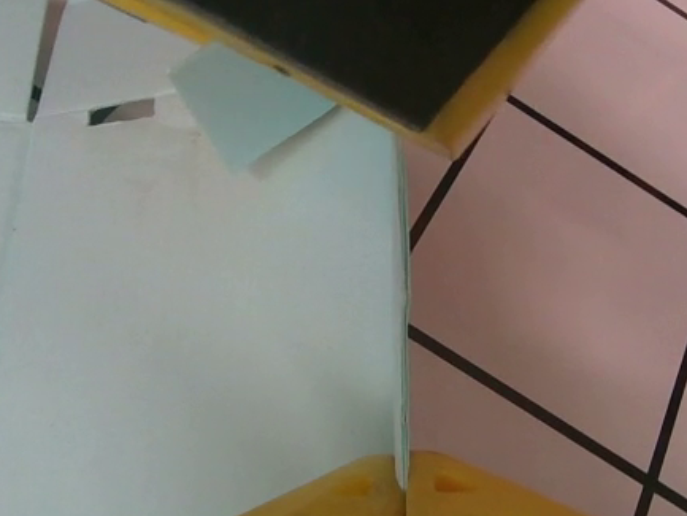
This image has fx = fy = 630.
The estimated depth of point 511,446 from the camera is 17.8 cm.
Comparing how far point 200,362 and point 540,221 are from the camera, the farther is point 540,221.
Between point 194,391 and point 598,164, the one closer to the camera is point 194,391.
